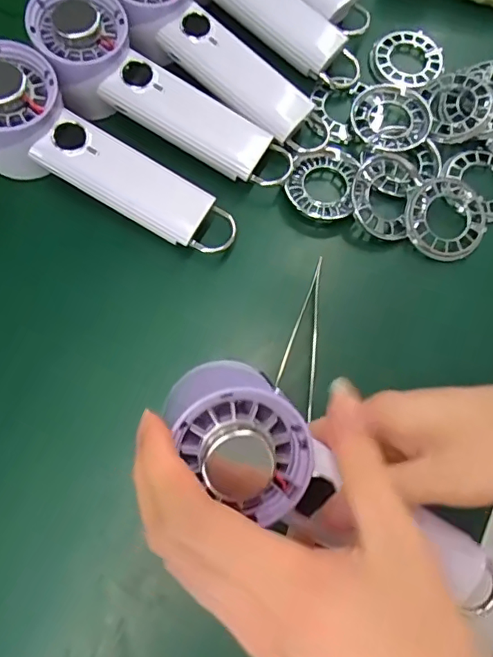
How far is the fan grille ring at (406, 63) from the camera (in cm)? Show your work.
Opposite edges: (369, 60), (444, 60)
Real size ≈ 5.9 cm
Size in pixels = 444 - 369 = 75 px
Focal length ≈ 520 px
Distance from the camera = focal length · real size / size in pixels = 520 · 5.9 / 75 = 40.9 cm
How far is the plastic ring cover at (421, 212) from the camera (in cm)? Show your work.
Opposite edges: (444, 177), (444, 262)
Real size ≈ 6.0 cm
Size in pixels = 262 - 177 = 85 px
Distance from the camera = focal length · real size / size in pixels = 520 · 6.0 / 85 = 36.7 cm
